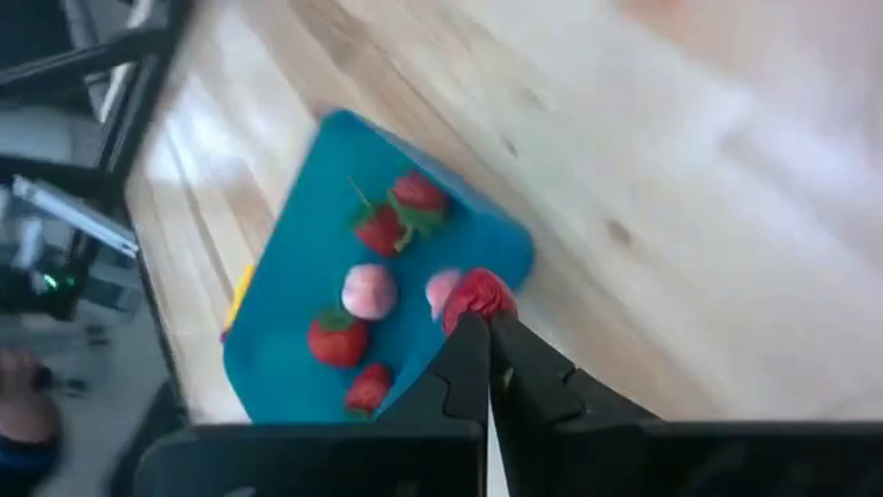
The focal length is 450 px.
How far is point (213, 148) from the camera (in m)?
0.453
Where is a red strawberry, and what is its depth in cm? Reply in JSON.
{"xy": [338, 332], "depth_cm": 27.5}
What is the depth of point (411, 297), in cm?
27.3
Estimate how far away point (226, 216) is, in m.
0.427
